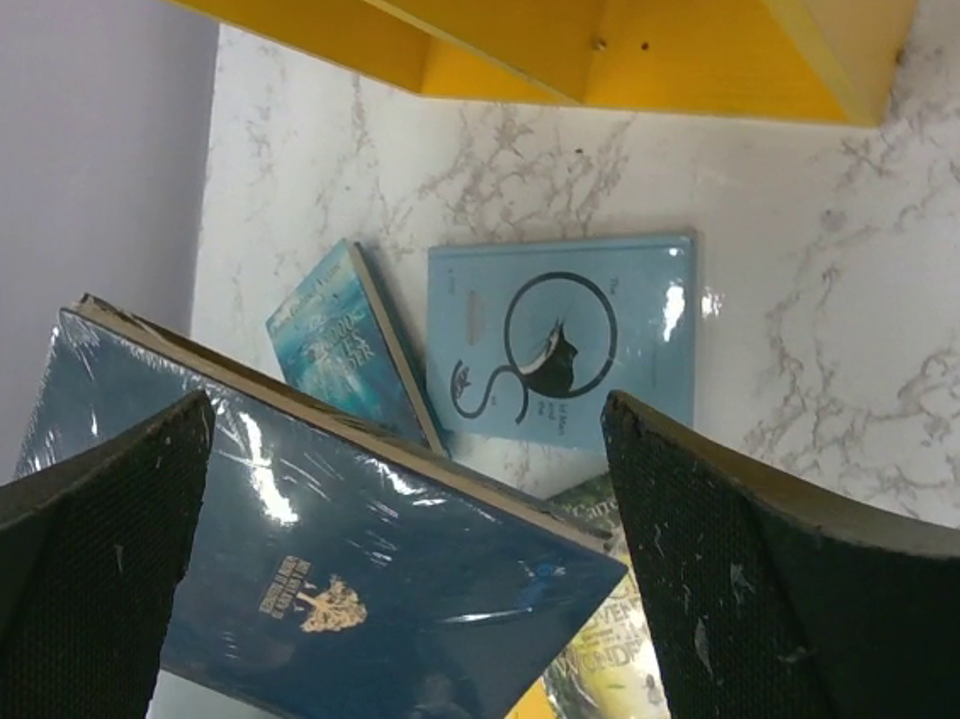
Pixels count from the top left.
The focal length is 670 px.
A horizontal scan of the image sees the light blue book near (539, 327) before the teal book near (342, 349). At which edge, right or left, does the scan finish? Left.
In pixel coordinates, is x of the teal book near (342, 349) minus x of the light blue book near (539, 327) positive or negative? Negative.
